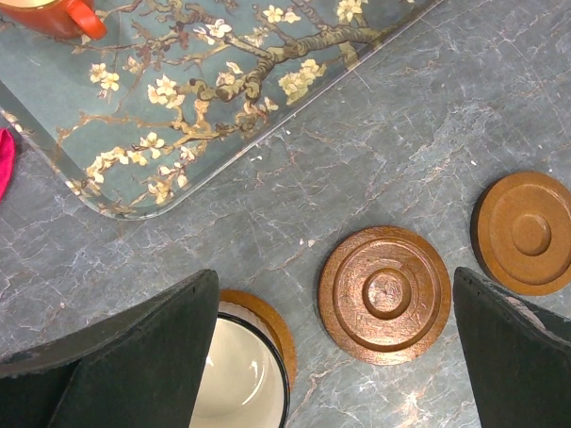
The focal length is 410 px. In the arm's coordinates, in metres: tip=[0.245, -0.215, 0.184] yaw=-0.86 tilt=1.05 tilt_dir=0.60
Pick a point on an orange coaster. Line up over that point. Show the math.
Orange coaster: at (383, 283)
Spot straight below the gripper: (292, 285)
Error right in the image ≈ 0.073 m
Error up in the image ≈ 0.002 m
Image right, in the arm's axes = (cos(yaw), sin(yaw)) = (cos(-0.86), sin(-0.86)) = (0.652, -0.758)
Image up, in the arm's axes = (-sin(yaw), cos(yaw)) = (0.758, 0.652)
Move = error right · image right + error up · image up = 0.073 · (0.652, -0.758) + 0.002 · (0.758, 0.652) = (0.049, -0.054) m
Target = tip + move = (0.245, -0.215) + (0.049, -0.054) = (0.294, -0.269) m
Distance to move = √(0.049² + (-0.054)²) = 0.073 m
Lined up before moving (within 0.02 m)? 0.073 ≥ 0.02, so no
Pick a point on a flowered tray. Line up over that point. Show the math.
Flowered tray: at (142, 106)
Spot straight below the gripper: (292, 285)
Error right in the image ≈ -0.116 m
Error up in the image ≈ 0.132 m
Image right, in the arm's axes = (cos(yaw), sin(yaw)) = (cos(-0.86), sin(-0.86)) = (0.652, -0.758)
Image up, in the arm's axes = (-sin(yaw), cos(yaw)) = (0.758, 0.652)
Move = error right · image right + error up · image up = -0.116 · (0.652, -0.758) + 0.132 · (0.758, 0.652) = (0.024, 0.174) m
Target = tip + move = (0.245, -0.215) + (0.024, 0.174) = (0.269, -0.041) m
Distance to move = √(0.024² + 0.174²) = 0.176 m
Lined up before moving (within 0.02 m)? 0.176 ≥ 0.02, so no
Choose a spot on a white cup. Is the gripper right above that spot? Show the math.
White cup: at (239, 415)
Spot straight below the gripper: (292, 285)
Error right in the image ≈ -0.037 m
Error up in the image ≈ -0.087 m
Image right, in the arm's axes = (cos(yaw), sin(yaw)) = (cos(-0.86), sin(-0.86)) = (0.652, -0.758)
Image up, in the arm's axes = (-sin(yaw), cos(yaw)) = (0.758, 0.652)
Move = error right · image right + error up · image up = -0.037 · (0.652, -0.758) + (-0.087) · (0.758, 0.652) = (-0.090, -0.029) m
Target = tip + move = (0.245, -0.215) + (-0.090, -0.029) = (0.155, -0.244) m
Distance to move = √((-0.090)² + (-0.029)²) = 0.095 m
Lined up (within 0.02 m)? 0.095 ≥ 0.02, so no
